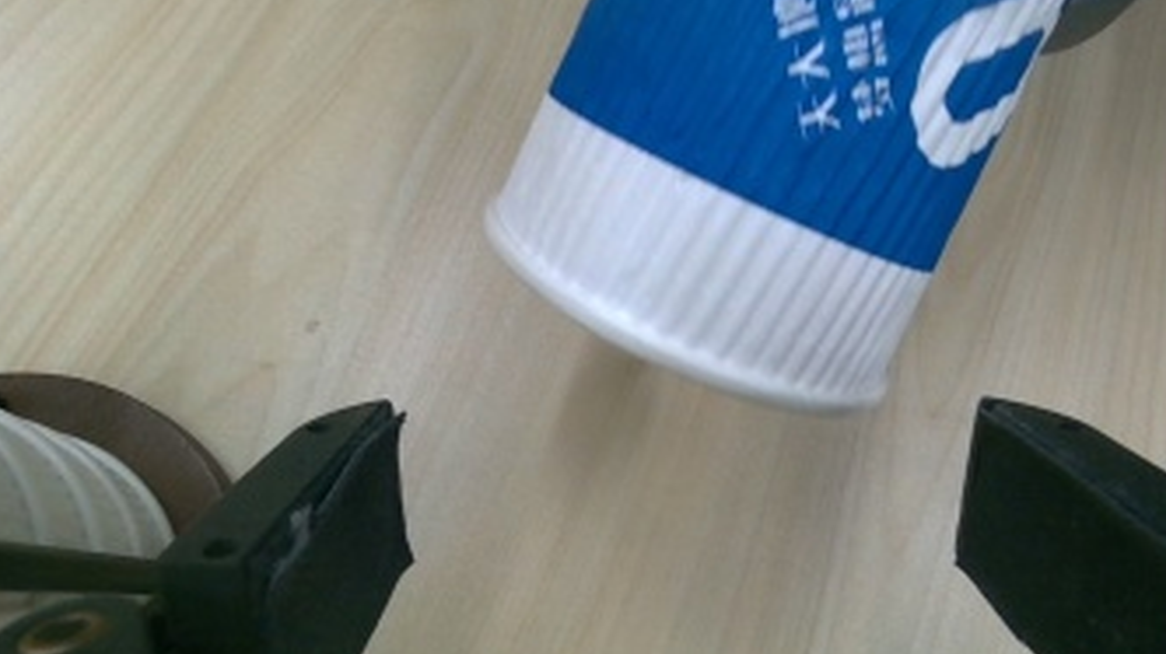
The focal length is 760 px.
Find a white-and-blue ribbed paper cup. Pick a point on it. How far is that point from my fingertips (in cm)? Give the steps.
Where the fingertips would meet: pixel (674, 445), depth: about 11.4 cm
White-and-blue ribbed paper cup: pixel (775, 106), depth: about 9.3 cm
Ahead = object depth - fingertip depth = 9.3 - 11.4 = -2.1 cm
Right of the fingertips: about 1.1 cm
Down from the fingertips: about -4.3 cm
Distance = sqrt(ahead^2 + right^2 + down^2) = sqrt((-2.1)^2 + 1.1^2 + (-4.3)^2) = 4.9 cm
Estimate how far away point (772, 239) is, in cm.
9.7
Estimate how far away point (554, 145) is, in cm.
10.8
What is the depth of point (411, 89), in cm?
22.2
